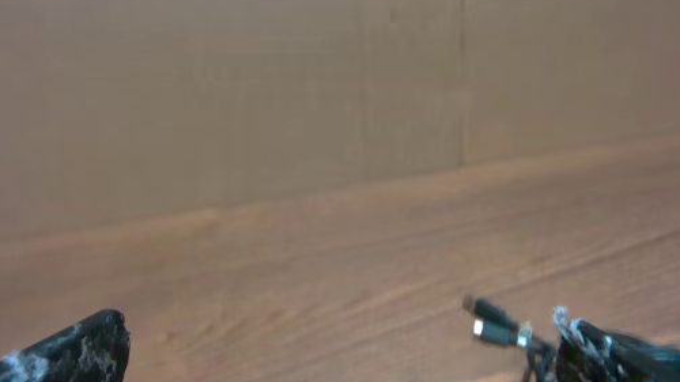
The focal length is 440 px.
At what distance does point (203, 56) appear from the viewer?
55.8 centimetres

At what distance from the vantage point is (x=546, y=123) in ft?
2.248

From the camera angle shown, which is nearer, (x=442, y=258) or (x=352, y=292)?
(x=352, y=292)

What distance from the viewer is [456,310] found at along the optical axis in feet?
1.285

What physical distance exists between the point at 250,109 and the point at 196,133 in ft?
0.262

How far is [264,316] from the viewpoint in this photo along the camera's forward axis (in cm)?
41.1

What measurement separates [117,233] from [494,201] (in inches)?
19.66

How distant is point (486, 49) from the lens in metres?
0.622

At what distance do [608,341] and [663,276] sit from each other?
0.412 meters

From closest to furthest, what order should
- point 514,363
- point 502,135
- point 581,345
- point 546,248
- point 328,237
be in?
point 581,345, point 514,363, point 546,248, point 328,237, point 502,135

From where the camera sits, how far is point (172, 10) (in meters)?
0.532

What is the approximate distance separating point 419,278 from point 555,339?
134 mm

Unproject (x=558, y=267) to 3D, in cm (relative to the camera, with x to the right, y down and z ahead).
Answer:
(21.5, 7.5, 43.0)

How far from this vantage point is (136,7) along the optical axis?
524mm

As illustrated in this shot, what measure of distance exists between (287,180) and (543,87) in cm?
41.1

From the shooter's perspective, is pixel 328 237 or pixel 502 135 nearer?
pixel 328 237

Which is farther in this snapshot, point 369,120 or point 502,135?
point 502,135

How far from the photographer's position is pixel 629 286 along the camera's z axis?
395 mm

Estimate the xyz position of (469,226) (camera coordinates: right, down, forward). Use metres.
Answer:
(0.153, 0.041, 0.516)

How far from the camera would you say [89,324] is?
0.085m

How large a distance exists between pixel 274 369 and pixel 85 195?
0.405 m

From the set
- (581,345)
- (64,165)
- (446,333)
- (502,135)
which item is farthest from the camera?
(502,135)

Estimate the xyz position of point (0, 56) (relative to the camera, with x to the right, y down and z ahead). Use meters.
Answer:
(-0.400, -0.159, 0.519)
